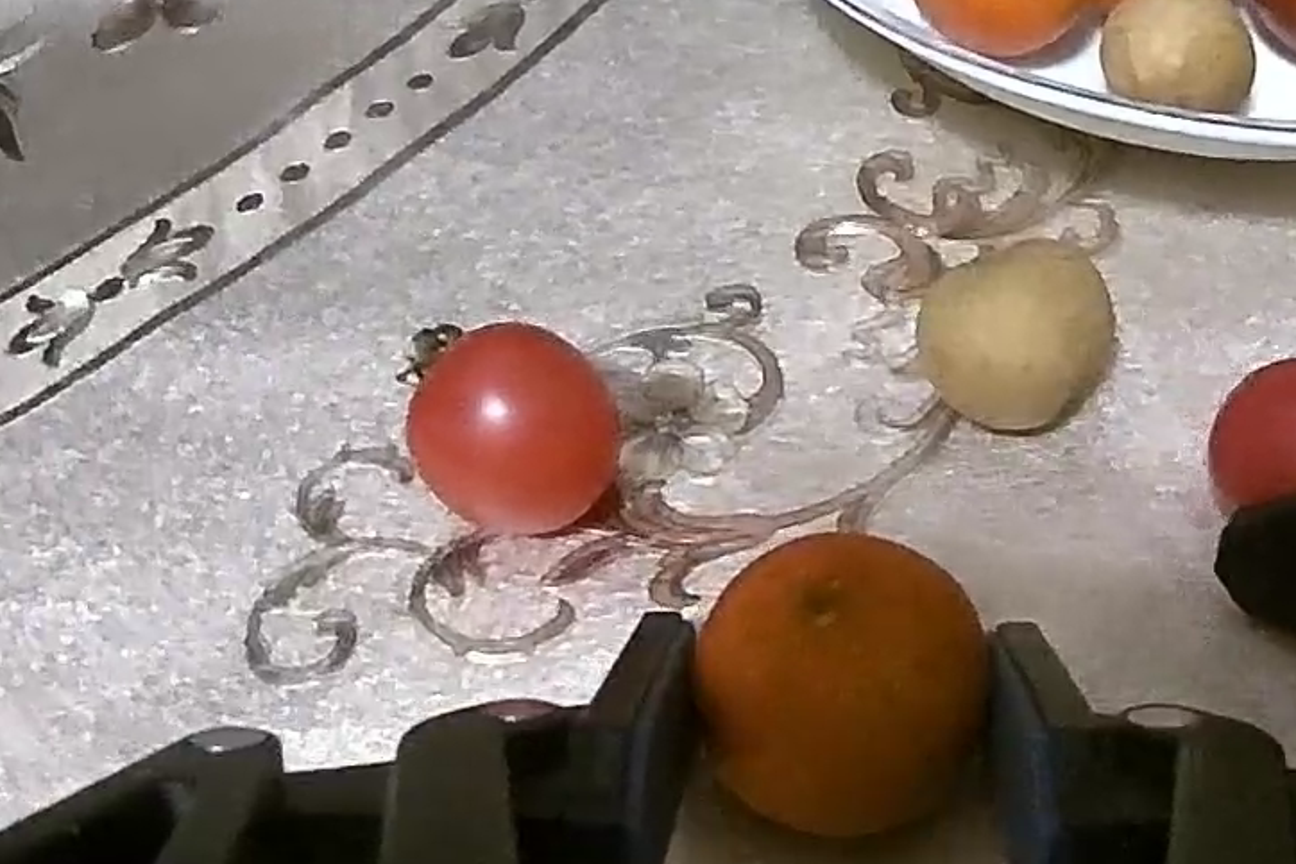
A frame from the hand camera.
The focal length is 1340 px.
If the column index for the tan longan were accidentally copied from the loose red tomato at x=516, y=428, would it be too small or too large, with columns numbered left to right?
A. too large B. too small
B
Looking at a transparency of this image from the side where it reads correctly, is the patterned cloth at x=113, y=174 to the right or left?
A. left B. right
A
If this image were shown on a transparent display and viewed from its front, is the tan longan to the left or right of the loose red tomato at x=516, y=428?
A. right B. left
A
If the items were numbered upward starting from the bottom of the picture, which of the tan longan or the orange mandarin at x=838, y=684 gets the larger number?
A. the tan longan B. the orange mandarin
A
